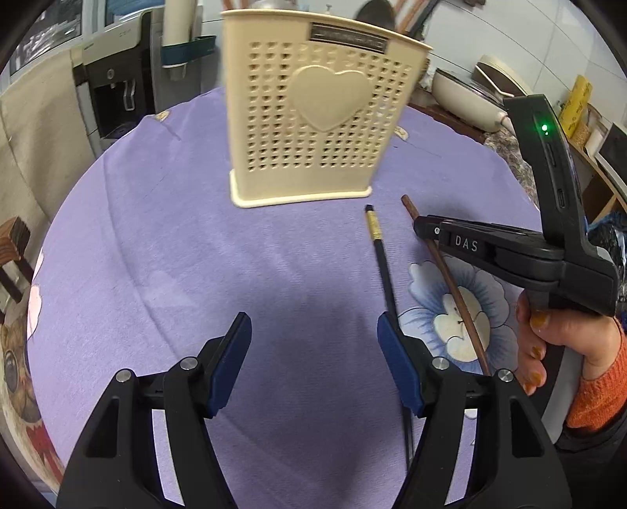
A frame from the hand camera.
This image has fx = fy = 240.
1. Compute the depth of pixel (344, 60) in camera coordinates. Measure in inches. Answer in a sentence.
Relative to the camera, pixel (344, 60) sits at a depth of 4.5 in.
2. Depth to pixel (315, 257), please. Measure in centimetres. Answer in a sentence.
The z-distance from the camera to pixel (315, 257) is 17.6 cm.
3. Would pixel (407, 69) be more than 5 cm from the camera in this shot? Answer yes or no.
yes
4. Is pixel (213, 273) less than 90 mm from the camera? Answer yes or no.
no
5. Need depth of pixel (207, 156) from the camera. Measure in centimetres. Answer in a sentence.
The distance between the lens and pixel (207, 156) is 23.1 cm.
